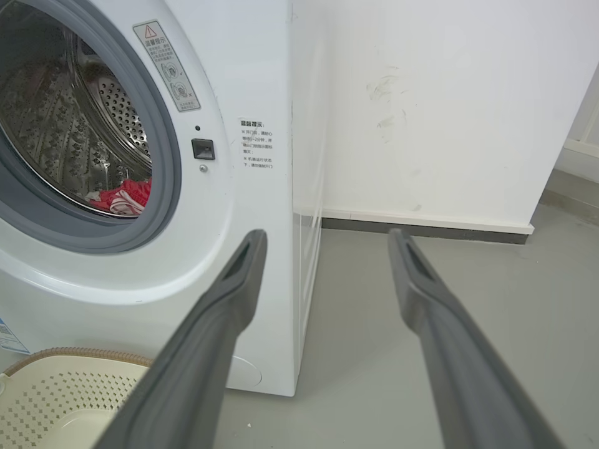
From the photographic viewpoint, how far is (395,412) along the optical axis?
560 mm

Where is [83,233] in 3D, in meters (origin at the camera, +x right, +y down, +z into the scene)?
(-0.311, 0.013, 0.463)

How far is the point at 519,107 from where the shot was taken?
762 mm

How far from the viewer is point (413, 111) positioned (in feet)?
2.69

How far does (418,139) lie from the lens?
855 mm

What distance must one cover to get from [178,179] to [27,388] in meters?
0.45

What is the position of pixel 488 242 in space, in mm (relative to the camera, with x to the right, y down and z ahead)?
(629, 61, 980)

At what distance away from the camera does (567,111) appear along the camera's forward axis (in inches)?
29.30

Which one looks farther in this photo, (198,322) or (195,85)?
(195,85)

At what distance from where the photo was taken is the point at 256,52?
0.858 feet

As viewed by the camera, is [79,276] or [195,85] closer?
[195,85]

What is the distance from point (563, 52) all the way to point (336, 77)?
56.4 cm

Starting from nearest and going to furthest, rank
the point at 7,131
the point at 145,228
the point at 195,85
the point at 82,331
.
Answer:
the point at 195,85 → the point at 145,228 → the point at 7,131 → the point at 82,331

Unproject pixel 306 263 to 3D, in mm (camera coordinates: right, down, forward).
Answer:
(13, 70, 566)

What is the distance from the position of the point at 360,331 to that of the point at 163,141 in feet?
1.89

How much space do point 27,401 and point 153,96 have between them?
53.6 centimetres

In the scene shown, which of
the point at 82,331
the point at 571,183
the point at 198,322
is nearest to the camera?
the point at 198,322

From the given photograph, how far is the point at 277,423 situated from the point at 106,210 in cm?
47.6

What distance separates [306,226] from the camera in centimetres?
50.7

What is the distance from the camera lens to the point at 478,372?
0.200 ft

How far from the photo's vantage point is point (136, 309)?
1.581ft

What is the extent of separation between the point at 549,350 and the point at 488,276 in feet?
0.81

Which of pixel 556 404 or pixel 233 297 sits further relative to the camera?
pixel 556 404
